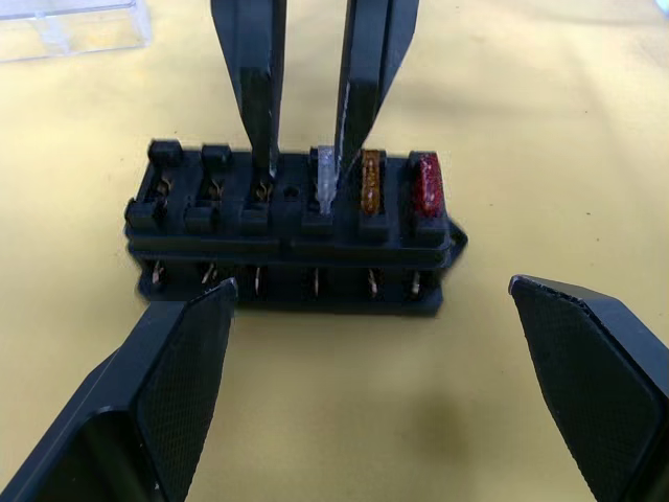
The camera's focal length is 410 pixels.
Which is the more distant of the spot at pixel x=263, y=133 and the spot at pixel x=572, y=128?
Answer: spot at pixel x=572, y=128
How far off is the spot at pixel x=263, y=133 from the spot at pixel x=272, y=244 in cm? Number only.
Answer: 3.2
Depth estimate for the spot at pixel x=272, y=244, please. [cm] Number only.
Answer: 11.4
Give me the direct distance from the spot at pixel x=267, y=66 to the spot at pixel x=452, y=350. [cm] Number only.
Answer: 9.4
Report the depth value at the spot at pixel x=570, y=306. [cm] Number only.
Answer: 7.5
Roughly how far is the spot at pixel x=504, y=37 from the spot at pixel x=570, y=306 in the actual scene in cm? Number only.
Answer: 20.5
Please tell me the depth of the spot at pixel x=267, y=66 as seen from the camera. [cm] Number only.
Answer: 10.4
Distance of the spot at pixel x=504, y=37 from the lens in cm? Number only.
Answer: 22.6
